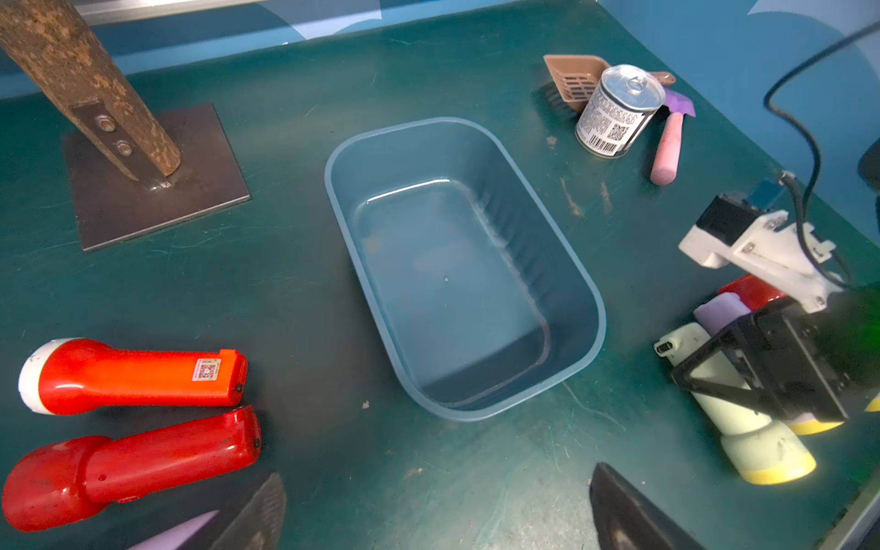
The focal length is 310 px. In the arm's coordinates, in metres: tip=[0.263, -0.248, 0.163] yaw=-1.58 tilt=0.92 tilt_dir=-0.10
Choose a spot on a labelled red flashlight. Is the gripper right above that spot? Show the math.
Labelled red flashlight: at (78, 375)
Where the gripper would land: (409, 456)
Error right in the picture ~ -0.210 m
Error up in the picture ~ 0.044 m
Picture right, in the arm's axes = (cos(yaw), sin(yaw)) = (cos(-1.58), sin(-1.58)) = (-0.009, -1.000)
Picture up, in the arm's axes = (-sin(yaw), cos(yaw)) = (1.000, -0.009)
Move = error right * picture right + error up * picture up = -0.210 * (-0.009, -1.000) + 0.044 * (1.000, -0.009) = (0.046, 0.210) m
Target = tip + move = (0.263, -0.248) + (0.046, 0.210) = (0.309, -0.038) m
Distance to move = sqrt(0.046**2 + 0.210**2) = 0.215 m
Lined up (within 0.02 m)? 0.215 >= 0.02, so no
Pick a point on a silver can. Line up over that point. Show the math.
Silver can: at (628, 98)
Where the gripper would land: (409, 456)
Error right in the picture ~ 0.227 m
Error up in the picture ~ 0.332 m
Picture right, in the arm's axes = (cos(yaw), sin(yaw)) = (cos(-1.58), sin(-1.58)) = (-0.009, -1.000)
Picture up, in the arm's axes = (-sin(yaw), cos(yaw)) = (1.000, -0.009)
Move = error right * picture right + error up * picture up = 0.227 * (-0.009, -1.000) + 0.332 * (1.000, -0.009) = (0.330, -0.230) m
Target = tip + move = (0.263, -0.248) + (0.330, -0.230) = (0.593, -0.478) m
Distance to move = sqrt(0.330**2 + (-0.230)**2) = 0.402 m
Already lined up (within 0.02 m)? 0.402 >= 0.02, so no
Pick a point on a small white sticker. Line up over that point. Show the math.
Small white sticker: at (206, 373)
Where the gripper would land: (409, 456)
Error right in the picture ~ -0.141 m
Error up in the picture ~ 0.049 m
Picture right, in the arm's axes = (cos(yaw), sin(yaw)) = (cos(-1.58), sin(-1.58)) = (-0.009, -1.000)
Picture up, in the arm's axes = (-sin(yaw), cos(yaw)) = (1.000, -0.009)
Move = error right * picture right + error up * picture up = -0.141 * (-0.009, -1.000) + 0.049 * (1.000, -0.009) = (0.050, 0.141) m
Target = tip + move = (0.263, -0.248) + (0.050, 0.141) = (0.313, -0.107) m
Distance to move = sqrt(0.050**2 + 0.141**2) = 0.150 m
Already lined up (within 0.02 m)? 0.150 >= 0.02, so no
